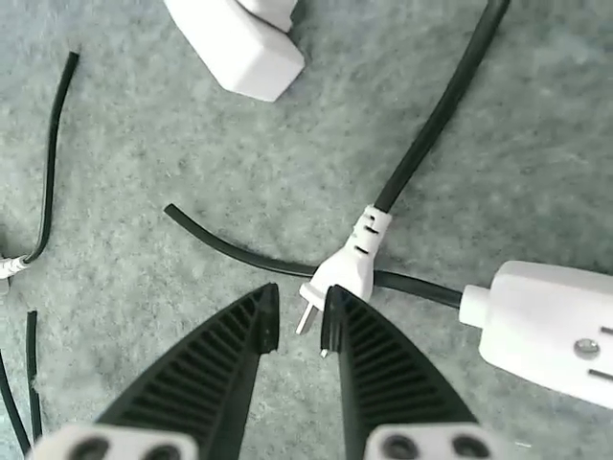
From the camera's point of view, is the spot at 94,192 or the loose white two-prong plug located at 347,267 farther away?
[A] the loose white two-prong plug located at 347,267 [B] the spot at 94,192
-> [B] the spot at 94,192
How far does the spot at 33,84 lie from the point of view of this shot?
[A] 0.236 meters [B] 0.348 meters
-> [A] 0.236 meters
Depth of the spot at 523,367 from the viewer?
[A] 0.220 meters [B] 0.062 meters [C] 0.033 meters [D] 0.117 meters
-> [D] 0.117 meters
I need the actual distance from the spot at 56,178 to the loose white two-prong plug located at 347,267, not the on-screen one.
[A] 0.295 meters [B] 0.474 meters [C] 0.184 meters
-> [C] 0.184 meters
